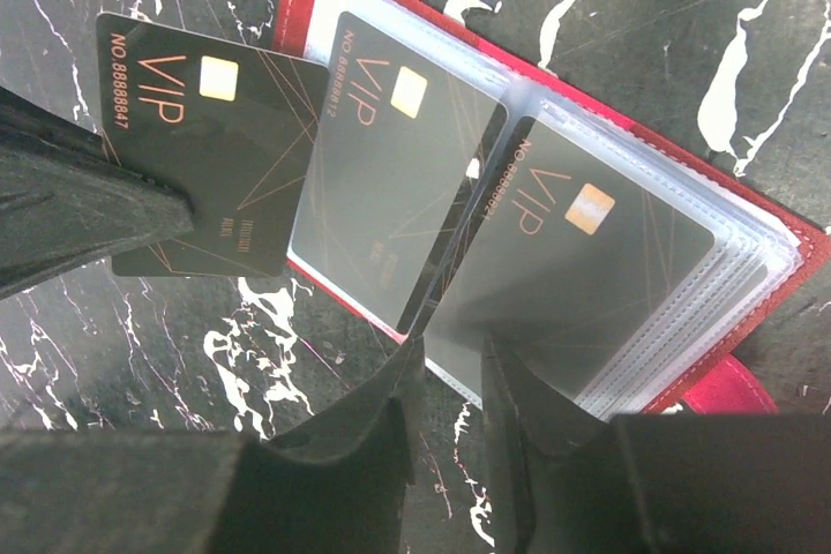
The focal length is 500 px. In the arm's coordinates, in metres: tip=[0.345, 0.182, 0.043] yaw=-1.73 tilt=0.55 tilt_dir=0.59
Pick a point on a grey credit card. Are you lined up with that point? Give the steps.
Grey credit card: pixel (585, 251)
Spot straight below the gripper: (445, 325)
Error right in the picture ~ 0.040 m
Error up in the picture ~ 0.034 m
Picture right, in the arm's axes = (cos(yaw), sin(yaw)) = (cos(-1.73), sin(-1.73)) = (-0.159, -0.987)
Picture up, in the arm's axes = (-sin(yaw), cos(yaw)) = (0.987, -0.159)
Move = error right * picture right + error up * picture up = 0.040 * (-0.159, -0.987) + 0.034 * (0.987, -0.159) = (0.027, -0.045) m
Goal = tip + move = (0.345, 0.182) + (0.027, -0.045) = (0.372, 0.137) m
Length of the move = sqrt(0.027**2 + (-0.045)**2) = 0.052 m
Lined up (within 0.02 m)? 0.052 >= 0.02, so no
